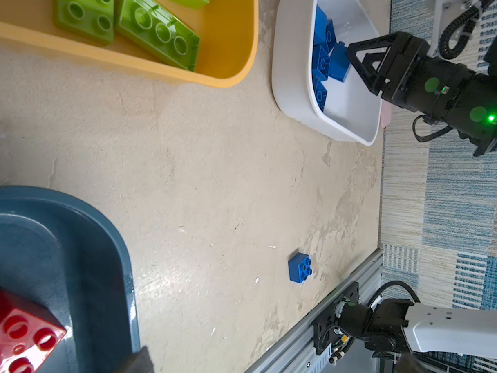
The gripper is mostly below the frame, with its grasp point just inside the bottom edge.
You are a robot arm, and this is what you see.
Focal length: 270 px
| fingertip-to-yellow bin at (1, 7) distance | 8.9 in. |
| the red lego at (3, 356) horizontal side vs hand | Left. |
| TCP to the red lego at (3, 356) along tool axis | 1.3 in. |
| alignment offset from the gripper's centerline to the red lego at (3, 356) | Left: 5.5 in, down: 1.4 in. |
